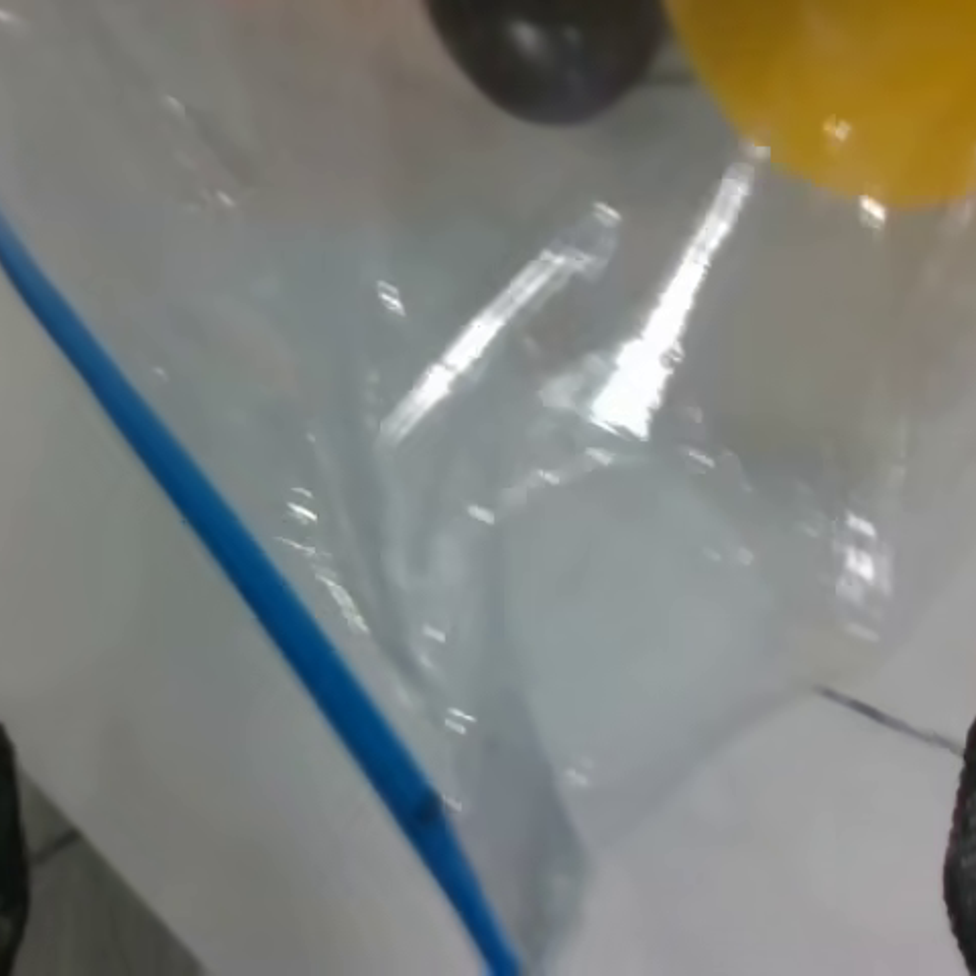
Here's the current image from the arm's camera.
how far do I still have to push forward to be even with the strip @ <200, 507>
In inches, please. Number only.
9.4
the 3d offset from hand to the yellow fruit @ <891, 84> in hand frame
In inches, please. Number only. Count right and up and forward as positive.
[+2.8, +2.3, +4.5]
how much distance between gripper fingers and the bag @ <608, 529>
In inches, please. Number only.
5.8
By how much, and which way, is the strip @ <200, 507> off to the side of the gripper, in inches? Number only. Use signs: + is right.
-3.0
